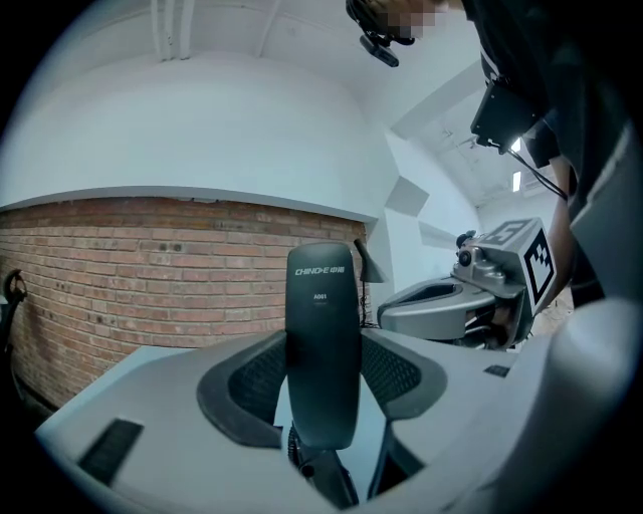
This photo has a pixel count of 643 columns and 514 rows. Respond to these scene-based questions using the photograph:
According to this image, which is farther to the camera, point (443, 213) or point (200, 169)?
point (443, 213)

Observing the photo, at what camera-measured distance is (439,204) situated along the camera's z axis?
1528 mm

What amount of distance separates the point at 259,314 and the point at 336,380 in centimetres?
66.3

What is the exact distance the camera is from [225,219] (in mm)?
637

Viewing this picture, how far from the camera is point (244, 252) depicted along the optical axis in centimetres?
66.1

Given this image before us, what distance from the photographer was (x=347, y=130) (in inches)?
37.89

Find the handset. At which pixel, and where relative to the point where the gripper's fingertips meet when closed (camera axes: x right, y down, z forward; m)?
[323,301], offset (-0.006, -0.024, -0.017)

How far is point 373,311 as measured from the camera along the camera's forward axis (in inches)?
37.09

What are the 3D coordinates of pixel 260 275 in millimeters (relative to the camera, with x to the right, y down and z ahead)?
(-276, 97, 679)

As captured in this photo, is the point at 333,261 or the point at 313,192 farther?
the point at 313,192

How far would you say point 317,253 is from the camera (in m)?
0.100

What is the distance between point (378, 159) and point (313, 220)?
62.3 cm

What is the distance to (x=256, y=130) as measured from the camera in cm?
62.4

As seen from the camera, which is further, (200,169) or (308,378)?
(200,169)

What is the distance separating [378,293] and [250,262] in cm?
76.9

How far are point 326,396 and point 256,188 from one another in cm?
69.4

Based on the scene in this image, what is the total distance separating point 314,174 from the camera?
74.1 cm

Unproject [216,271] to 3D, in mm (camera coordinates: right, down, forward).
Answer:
(-453, 73, 589)
